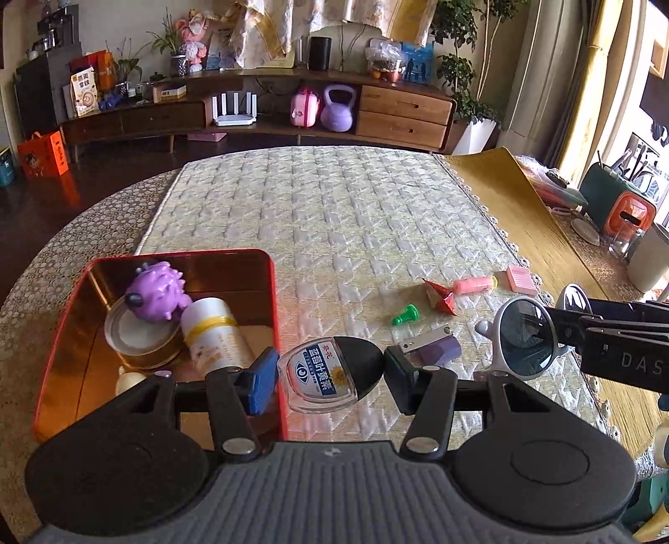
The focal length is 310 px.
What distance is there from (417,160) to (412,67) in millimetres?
1382

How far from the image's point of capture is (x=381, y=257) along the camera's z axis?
36.4 centimetres

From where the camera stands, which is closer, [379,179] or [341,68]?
[379,179]

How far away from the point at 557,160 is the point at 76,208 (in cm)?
255.6

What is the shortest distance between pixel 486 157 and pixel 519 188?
0.114 metres

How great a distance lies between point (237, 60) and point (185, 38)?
0.386 m

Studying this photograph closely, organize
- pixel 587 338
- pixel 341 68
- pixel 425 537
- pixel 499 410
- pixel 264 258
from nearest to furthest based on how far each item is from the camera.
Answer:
pixel 425 537, pixel 499 410, pixel 587 338, pixel 264 258, pixel 341 68

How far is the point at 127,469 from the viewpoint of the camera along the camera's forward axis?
0.044m

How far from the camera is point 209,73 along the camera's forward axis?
139.6cm

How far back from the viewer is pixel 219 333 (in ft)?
0.686

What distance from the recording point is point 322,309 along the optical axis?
0.987 feet

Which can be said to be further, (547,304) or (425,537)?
(547,304)

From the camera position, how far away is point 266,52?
4.557ft

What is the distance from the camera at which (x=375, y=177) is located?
20.12 inches

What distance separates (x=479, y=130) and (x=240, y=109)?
53.75 inches

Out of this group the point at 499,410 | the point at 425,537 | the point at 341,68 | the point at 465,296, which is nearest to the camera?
the point at 425,537

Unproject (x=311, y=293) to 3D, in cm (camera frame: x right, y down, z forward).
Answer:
(-1.9, 1.4, 31.4)

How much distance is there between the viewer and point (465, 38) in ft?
3.904

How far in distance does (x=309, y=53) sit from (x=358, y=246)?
162.3 cm

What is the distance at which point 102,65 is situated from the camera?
49.95 inches

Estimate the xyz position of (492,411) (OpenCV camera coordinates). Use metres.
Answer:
(0.043, 0.035, 0.070)

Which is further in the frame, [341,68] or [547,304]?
[341,68]

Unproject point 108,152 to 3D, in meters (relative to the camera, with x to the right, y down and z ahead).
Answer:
(-1.497, -0.852, 1.595)
